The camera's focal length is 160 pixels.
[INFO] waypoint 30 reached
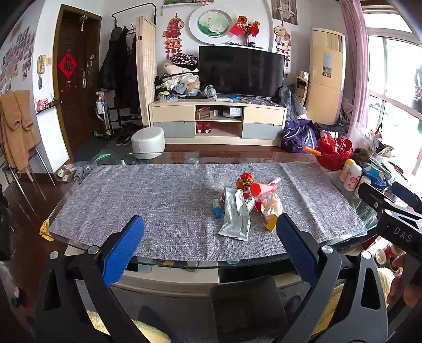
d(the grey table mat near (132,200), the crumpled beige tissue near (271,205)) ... 40.0 cm
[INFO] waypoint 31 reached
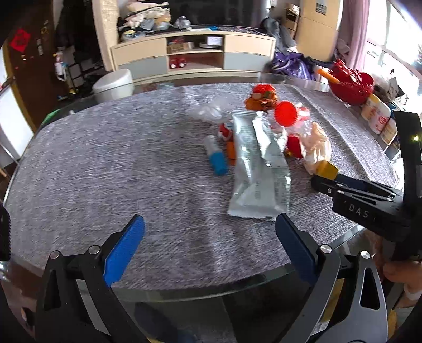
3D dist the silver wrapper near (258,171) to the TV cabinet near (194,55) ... 164.0 cm
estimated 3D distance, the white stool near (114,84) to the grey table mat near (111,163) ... 100.4 cm
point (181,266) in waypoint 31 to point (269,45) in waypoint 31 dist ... 169.0 cm
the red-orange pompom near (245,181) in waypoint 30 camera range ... 42.5 cm
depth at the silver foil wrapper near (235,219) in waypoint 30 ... 38.5 cm
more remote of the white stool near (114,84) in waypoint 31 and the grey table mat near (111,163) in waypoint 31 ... The white stool
